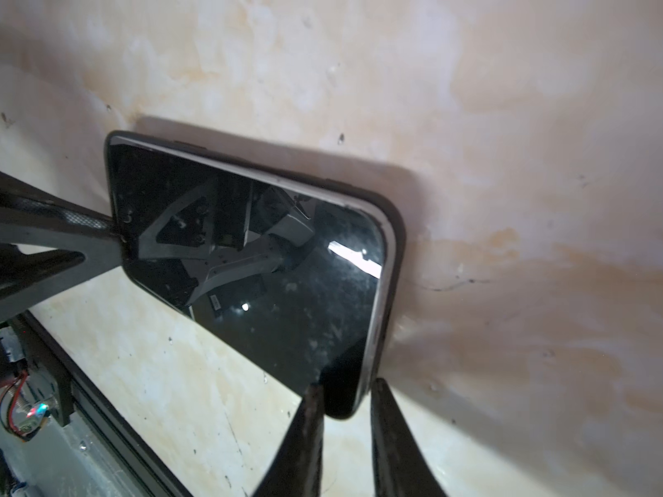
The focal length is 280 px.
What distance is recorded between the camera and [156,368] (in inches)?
7.63

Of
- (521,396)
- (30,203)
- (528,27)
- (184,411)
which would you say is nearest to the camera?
(528,27)

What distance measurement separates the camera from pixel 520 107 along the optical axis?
0.207 feet

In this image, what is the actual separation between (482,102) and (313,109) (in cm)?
5.1

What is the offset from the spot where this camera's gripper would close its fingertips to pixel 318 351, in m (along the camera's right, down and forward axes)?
(-0.008, -0.013, 0.003)

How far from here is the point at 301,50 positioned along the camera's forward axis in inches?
3.44

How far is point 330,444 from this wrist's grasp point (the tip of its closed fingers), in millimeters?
46

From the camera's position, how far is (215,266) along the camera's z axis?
118mm

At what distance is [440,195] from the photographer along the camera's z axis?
0.255 ft

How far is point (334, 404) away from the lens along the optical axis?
4.02 inches

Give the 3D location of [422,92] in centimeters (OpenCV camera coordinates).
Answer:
(2.5, -4.0, 7.3)

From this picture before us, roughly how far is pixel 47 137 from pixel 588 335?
0.298 meters

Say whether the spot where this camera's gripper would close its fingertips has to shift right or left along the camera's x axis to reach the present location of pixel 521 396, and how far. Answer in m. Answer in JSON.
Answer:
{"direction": "right", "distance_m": 0.052}

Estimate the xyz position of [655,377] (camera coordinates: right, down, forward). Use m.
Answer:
(0.077, 0.029, 0.063)

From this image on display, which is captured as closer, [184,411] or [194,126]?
[194,126]

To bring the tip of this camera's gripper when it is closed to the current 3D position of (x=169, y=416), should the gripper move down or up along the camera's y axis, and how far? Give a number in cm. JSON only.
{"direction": "down", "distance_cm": 6.1}

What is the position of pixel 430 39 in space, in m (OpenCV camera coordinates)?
(0.026, -0.051, 0.069)

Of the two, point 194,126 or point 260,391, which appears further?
point 260,391

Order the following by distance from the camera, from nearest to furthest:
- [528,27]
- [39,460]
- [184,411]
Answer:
[528,27] < [184,411] < [39,460]

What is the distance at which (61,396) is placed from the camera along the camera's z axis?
0.941 feet

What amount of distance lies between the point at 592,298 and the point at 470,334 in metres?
0.031

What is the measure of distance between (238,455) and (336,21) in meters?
0.202

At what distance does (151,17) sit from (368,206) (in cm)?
12.4

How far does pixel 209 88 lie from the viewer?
11.1cm

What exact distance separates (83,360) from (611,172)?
36.2cm

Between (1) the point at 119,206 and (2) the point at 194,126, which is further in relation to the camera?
(1) the point at 119,206

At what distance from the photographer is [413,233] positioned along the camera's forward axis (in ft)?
0.276
